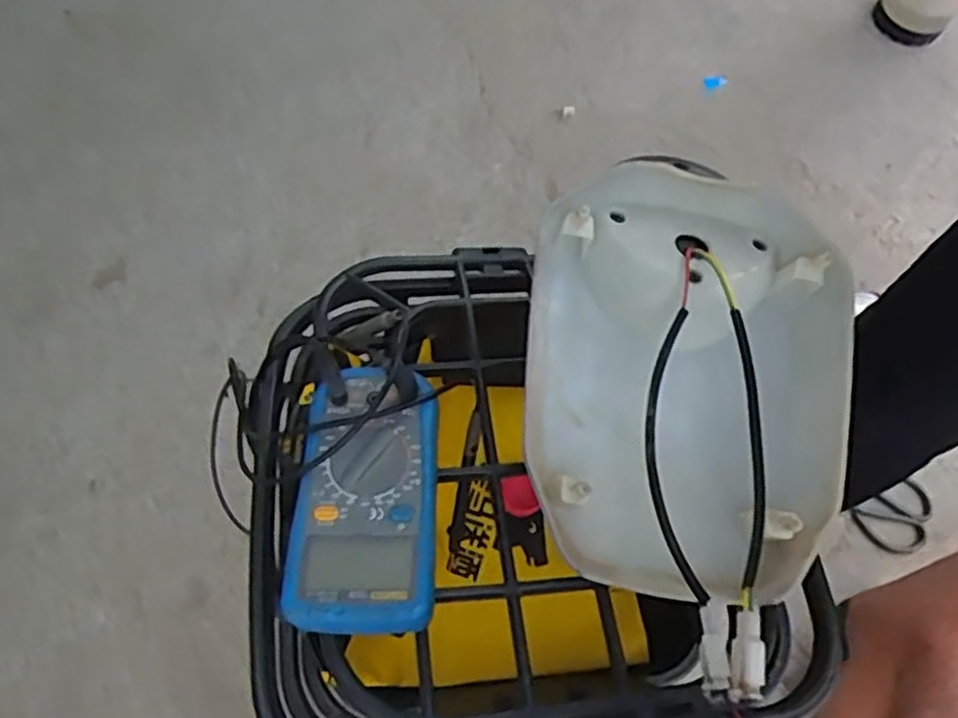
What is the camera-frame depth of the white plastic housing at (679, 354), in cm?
41.5
